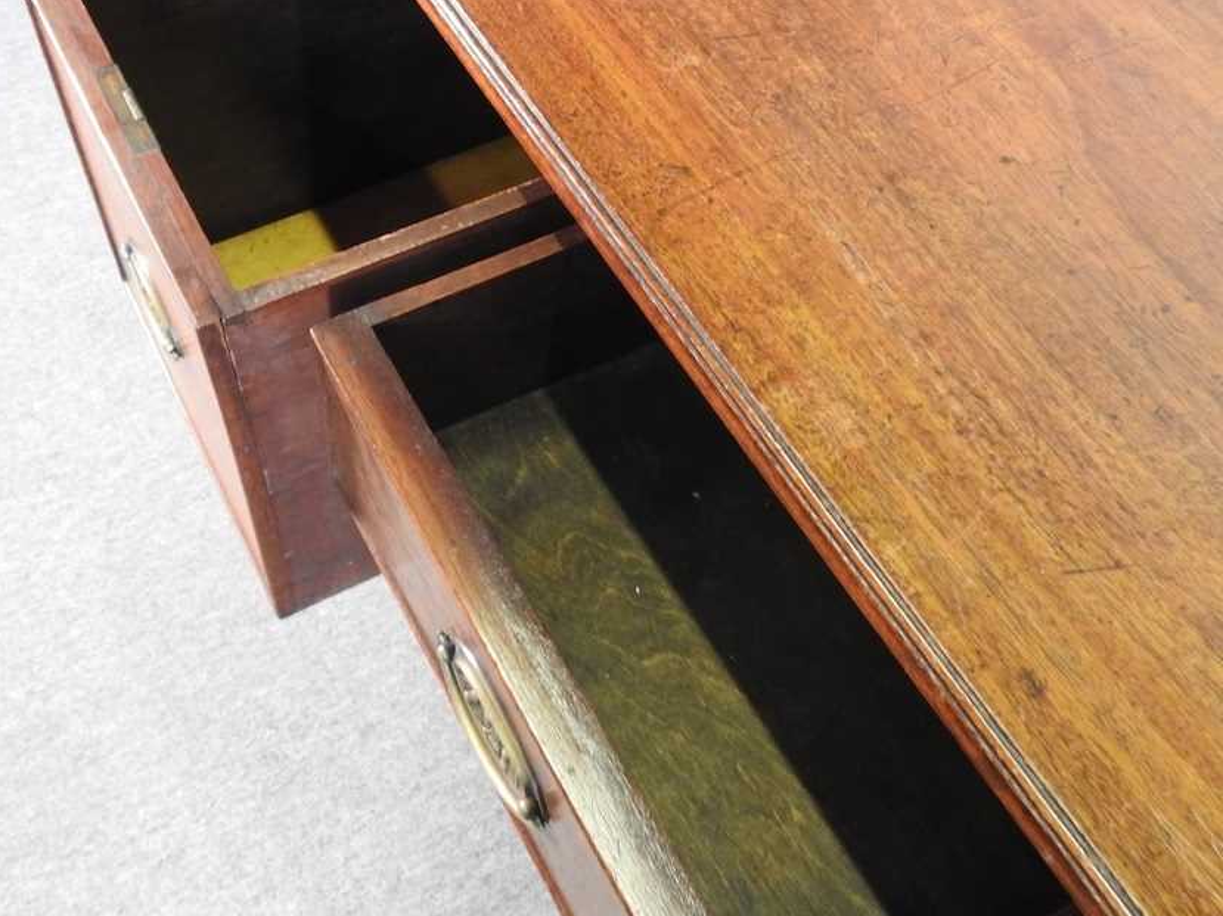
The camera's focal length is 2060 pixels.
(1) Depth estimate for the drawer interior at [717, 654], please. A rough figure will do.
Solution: Somewhere near 89 cm.
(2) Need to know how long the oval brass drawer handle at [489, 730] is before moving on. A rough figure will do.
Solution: Approximately 9 cm.
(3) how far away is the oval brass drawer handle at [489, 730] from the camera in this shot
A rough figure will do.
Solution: Estimated at 86 cm.
